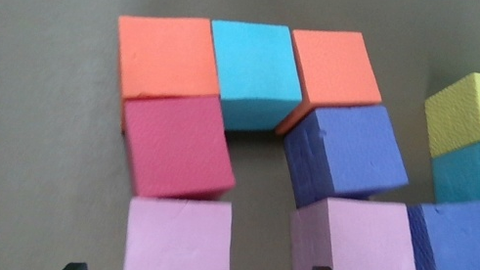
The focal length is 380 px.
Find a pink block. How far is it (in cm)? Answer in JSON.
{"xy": [177, 260], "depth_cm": 20.8}
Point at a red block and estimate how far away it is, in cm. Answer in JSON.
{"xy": [179, 157], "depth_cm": 22.7}
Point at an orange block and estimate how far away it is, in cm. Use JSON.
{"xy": [335, 73], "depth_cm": 27.5}
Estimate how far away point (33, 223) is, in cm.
25.1
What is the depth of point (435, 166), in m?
0.343
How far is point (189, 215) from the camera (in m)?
0.218
